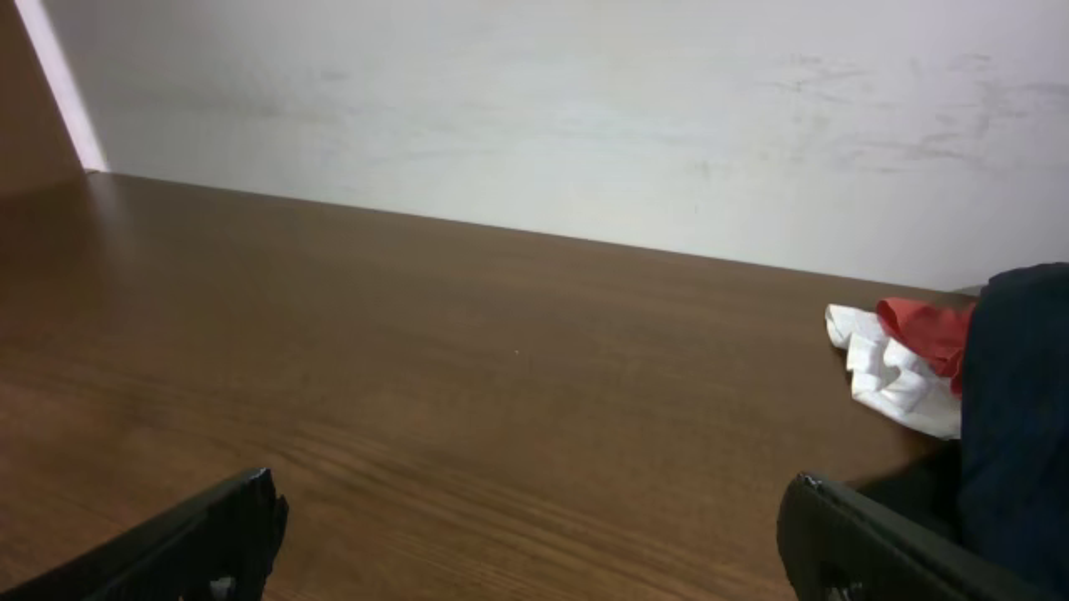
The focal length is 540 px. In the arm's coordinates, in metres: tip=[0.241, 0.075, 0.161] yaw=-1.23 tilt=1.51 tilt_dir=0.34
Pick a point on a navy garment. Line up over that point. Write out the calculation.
Navy garment: at (1021, 416)
Where the gripper would land: below the picture
Error right in the picture ≈ 0.273 m
Error up in the picture ≈ 0.169 m
Picture right, in the arm's axes = (cos(yaw), sin(yaw)) = (cos(-1.23), sin(-1.23)) = (0.334, -0.942)
Picture up, in the arm's axes = (-sin(yaw), cos(yaw)) = (0.942, 0.334)
Move = error right × picture right + error up × picture up = 0.273 × (0.334, -0.942) + 0.169 × (0.942, 0.334) = (0.250, -0.201) m
New position = tip + move = (0.241, 0.075) + (0.250, -0.201) = (0.491, -0.126) m
Distance to move = √(0.250² + (-0.201)²) = 0.321 m
Already lined up (within 0.02 m)? 0.321 ≥ 0.02, so no
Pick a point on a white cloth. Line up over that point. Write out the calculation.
White cloth: at (884, 376)
Where the gripper would land: below the picture
Error right in the picture ≈ 0.256 m
Error up in the picture ≈ 0.256 m
Picture right, in the arm's axes = (cos(yaw), sin(yaw)) = (cos(-1.23), sin(-1.23)) = (0.334, -0.942)
Picture up, in the arm's axes = (-sin(yaw), cos(yaw)) = (0.942, 0.334)
Move = error right × picture right + error up × picture up = 0.256 × (0.334, -0.942) + 0.256 × (0.942, 0.334) = (0.327, -0.156) m
New position = tip + move = (0.241, 0.075) + (0.327, -0.156) = (0.568, -0.081) m
Distance to move = √(0.327² + (-0.156)²) = 0.362 m
Already lined up (within 0.02 m)? 0.362 ≥ 0.02, so no
